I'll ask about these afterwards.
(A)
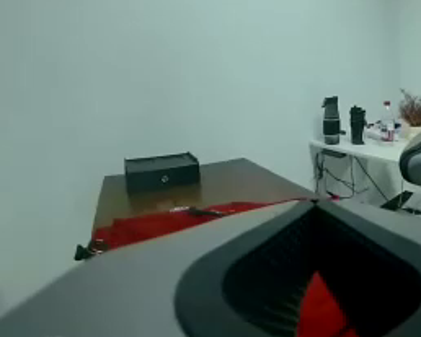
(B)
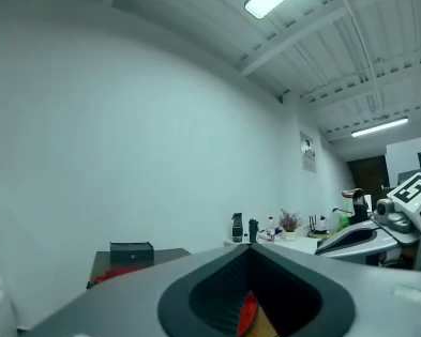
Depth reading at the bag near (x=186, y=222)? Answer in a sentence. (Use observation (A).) In camera coordinates, the bag near (x=186, y=222) has a depth of 37.7 cm.
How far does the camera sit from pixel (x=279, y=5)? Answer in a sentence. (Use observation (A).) The distance from the camera to pixel (x=279, y=5) comes out to 99.8 cm.
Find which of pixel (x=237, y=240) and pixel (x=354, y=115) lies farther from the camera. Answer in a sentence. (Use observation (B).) Seen from the camera, of pixel (x=237, y=240) and pixel (x=354, y=115) the further one is pixel (x=354, y=115).
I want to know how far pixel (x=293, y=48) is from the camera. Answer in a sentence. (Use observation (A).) From where the picture was taken, pixel (x=293, y=48) is about 108.1 cm away.
